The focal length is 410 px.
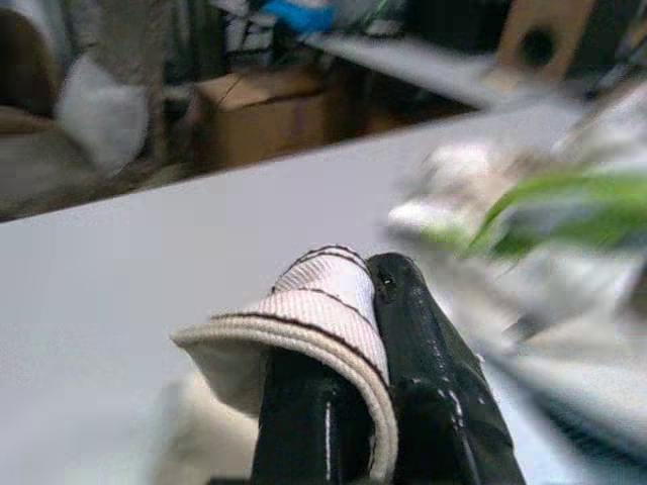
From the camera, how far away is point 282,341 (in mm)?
56

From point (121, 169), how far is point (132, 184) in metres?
0.054

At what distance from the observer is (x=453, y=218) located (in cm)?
44.5

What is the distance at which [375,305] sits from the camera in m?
0.068

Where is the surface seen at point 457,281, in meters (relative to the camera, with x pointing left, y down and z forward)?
(-0.132, 0.037, 0.412)

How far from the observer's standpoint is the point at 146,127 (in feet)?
3.291

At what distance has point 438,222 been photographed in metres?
0.459

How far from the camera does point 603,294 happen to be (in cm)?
34.4

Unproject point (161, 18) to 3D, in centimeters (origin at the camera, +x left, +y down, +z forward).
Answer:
(39.5, -54.3, 97.7)

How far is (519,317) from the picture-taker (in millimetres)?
376

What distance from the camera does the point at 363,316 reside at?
6.3cm

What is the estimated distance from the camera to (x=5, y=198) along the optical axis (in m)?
0.904

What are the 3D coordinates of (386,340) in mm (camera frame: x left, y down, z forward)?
(-9, 14, 61)
